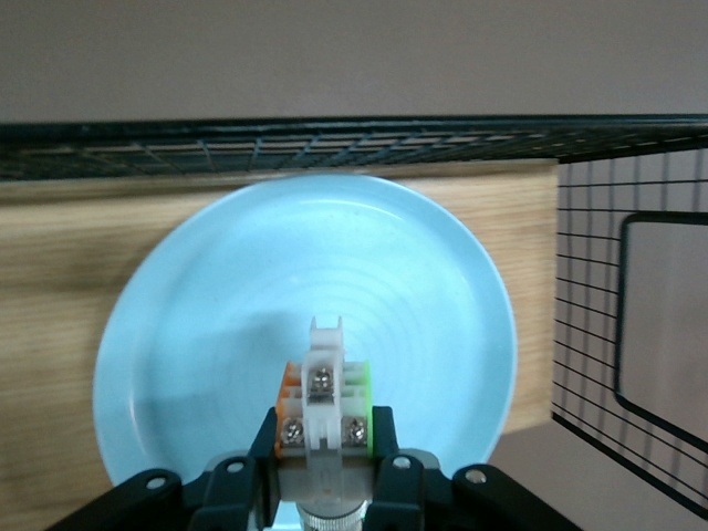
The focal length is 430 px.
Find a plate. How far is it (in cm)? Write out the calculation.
Location: (276, 288)
Edge pixels: (104, 332), (513, 321)
Apparent size = √((513 − 104)² + (332 − 321)²) = 409 px
True size ≈ 19.6 cm
Depth = focal length × true size ÷ apparent size = 430 × 19.6 ÷ 409 = 20.6 cm
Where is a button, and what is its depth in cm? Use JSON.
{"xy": [323, 388], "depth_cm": 12.5}
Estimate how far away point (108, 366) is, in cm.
17.9
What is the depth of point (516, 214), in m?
0.252
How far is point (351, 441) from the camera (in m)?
0.128
